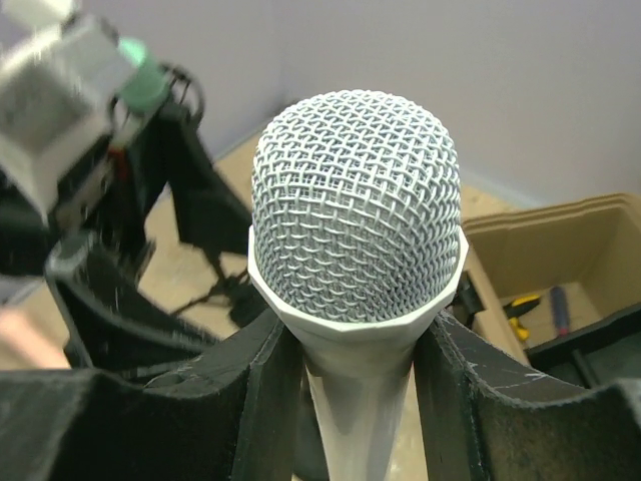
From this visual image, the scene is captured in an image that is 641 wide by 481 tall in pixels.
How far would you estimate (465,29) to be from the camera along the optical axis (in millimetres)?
613

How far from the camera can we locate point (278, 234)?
87 mm

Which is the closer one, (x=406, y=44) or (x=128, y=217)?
(x=128, y=217)

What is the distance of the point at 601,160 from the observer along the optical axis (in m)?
0.587

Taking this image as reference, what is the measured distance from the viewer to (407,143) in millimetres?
79

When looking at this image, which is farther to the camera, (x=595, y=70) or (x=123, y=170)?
(x=595, y=70)

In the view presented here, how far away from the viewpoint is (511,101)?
0.632 m

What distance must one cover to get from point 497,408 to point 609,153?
658mm

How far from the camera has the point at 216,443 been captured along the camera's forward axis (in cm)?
6.3

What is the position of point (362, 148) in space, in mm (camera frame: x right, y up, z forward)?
(8, 17, 80)

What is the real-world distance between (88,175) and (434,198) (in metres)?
0.177

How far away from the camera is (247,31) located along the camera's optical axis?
85.5 cm

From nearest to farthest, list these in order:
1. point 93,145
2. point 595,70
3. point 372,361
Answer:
point 372,361 → point 93,145 → point 595,70

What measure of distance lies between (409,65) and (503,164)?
0.231m

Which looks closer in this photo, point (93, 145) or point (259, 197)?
point (259, 197)

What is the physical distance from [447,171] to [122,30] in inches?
29.53

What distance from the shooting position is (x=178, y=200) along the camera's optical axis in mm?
283

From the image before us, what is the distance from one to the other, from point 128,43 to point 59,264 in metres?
0.301

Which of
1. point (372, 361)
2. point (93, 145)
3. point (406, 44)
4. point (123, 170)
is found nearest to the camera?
point (372, 361)

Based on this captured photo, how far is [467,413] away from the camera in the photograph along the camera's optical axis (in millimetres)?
72

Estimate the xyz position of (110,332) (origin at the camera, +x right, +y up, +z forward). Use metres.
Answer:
(-0.089, -0.039, 0.193)

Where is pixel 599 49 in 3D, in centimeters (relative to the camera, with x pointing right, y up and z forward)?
(34.3, 23.6, 50.4)

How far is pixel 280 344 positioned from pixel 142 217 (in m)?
0.173
